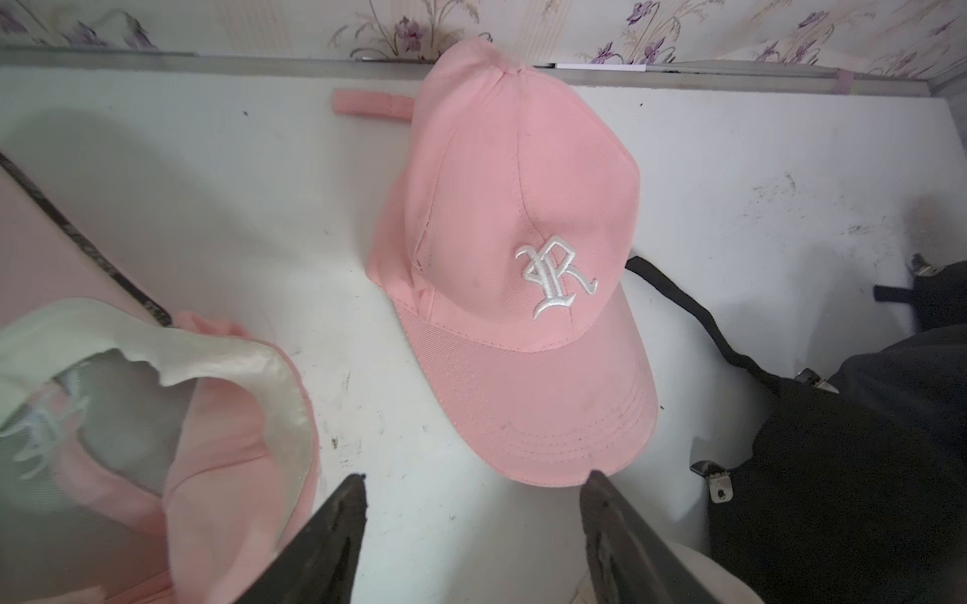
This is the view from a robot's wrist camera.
Q1. Would the hand remain short of the pink cap located at x=501, y=240 following a 200 millimetres forward move along its axis?
A1. no

Q2. Question for the scene: gripper goes 340 millimetres ahead in its facing direction — is the pink strap located at x=350, y=101 still beyond it?
A2. no

Q3. Homework: in the wrist camera image, how far above or below the gripper axis is the pink strap located at x=350, y=101?
A3. 96 millimetres up

